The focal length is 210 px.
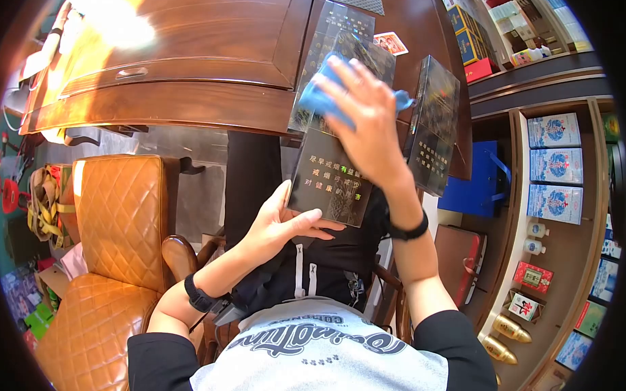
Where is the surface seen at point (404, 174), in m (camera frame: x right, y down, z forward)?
(0.115, -0.026, 0.243)

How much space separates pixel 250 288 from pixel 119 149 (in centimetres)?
109.2

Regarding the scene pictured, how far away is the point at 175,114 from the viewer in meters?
0.248

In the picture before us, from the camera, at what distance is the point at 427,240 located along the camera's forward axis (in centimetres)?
27.0

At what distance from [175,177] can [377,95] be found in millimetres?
605

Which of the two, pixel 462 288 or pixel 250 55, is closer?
pixel 250 55

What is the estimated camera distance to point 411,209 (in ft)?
0.826

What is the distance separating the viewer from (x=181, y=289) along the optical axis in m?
0.245

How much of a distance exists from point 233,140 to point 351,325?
391mm

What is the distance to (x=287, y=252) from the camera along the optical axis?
0.449 meters

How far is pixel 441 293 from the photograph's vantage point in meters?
0.246

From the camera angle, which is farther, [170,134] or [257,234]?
[170,134]

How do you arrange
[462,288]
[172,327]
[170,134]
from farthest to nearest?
[170,134]
[462,288]
[172,327]

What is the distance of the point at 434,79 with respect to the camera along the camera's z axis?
316 mm

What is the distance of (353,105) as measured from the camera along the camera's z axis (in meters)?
0.215

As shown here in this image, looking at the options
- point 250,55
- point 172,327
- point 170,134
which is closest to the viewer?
point 172,327

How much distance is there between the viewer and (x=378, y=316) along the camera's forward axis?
111.8cm

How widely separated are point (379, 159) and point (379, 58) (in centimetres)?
17.6

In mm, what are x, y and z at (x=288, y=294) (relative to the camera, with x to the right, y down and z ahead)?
(-45, 181, 349)

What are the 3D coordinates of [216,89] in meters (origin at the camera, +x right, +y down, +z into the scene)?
(-0.140, -0.155, 0.254)

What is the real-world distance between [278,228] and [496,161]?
0.894 metres

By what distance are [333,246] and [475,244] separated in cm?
76.7
